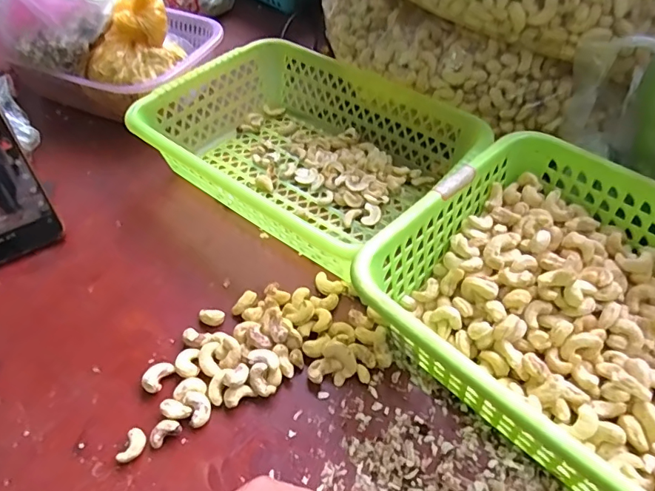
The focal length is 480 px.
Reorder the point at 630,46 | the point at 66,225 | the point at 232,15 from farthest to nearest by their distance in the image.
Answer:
1. the point at 232,15
2. the point at 66,225
3. the point at 630,46

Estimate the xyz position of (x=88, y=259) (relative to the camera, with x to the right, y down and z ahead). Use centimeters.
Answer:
(-23.4, 1.3, 46.9)

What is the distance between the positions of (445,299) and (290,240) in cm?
15.2

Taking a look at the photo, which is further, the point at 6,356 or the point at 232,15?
the point at 232,15

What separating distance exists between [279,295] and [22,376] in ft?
0.70

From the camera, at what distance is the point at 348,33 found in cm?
58.2

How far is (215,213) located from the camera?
0.52 metres

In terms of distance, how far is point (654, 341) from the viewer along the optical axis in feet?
1.24

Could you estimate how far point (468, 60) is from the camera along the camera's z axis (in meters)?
0.51

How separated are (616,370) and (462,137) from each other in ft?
0.87

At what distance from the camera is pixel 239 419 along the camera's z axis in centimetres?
36.4

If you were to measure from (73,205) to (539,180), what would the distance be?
48.7cm

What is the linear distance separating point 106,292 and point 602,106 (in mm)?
526

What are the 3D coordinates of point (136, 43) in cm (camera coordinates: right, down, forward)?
(-22.2, -23.5, 55.7)

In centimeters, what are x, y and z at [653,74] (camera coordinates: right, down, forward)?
(27.6, -14.5, 40.6)

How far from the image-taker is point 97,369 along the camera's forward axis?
1.273ft

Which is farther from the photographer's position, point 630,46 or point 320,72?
point 320,72

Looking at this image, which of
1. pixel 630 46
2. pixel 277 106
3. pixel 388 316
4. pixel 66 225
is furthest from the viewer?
pixel 277 106

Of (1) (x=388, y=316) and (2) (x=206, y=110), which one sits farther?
(2) (x=206, y=110)

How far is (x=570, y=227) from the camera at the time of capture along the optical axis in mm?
428

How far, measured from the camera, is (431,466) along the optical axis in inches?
13.39

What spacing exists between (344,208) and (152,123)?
232 millimetres

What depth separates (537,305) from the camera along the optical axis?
15.09 inches
